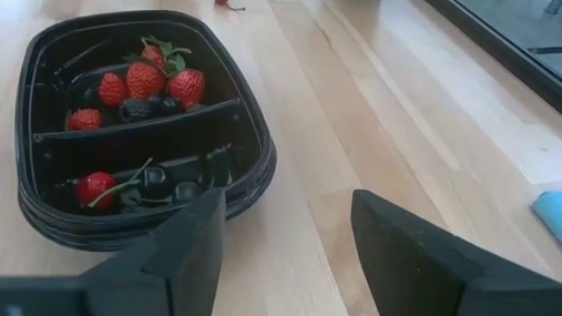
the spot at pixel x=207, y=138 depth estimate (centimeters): 26.8
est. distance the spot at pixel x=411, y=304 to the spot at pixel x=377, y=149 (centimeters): 24.2
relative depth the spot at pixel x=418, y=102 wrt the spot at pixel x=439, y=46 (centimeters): -9.1
